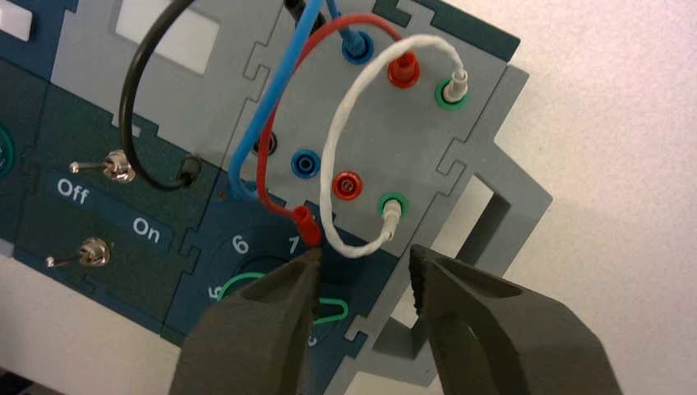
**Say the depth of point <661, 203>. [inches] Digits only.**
9.0

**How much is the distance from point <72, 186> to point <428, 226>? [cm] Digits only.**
18.9

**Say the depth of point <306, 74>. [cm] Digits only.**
15.9

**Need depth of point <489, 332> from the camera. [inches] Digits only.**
3.2

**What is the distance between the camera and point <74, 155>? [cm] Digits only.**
18.3

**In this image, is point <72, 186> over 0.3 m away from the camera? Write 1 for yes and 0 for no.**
0

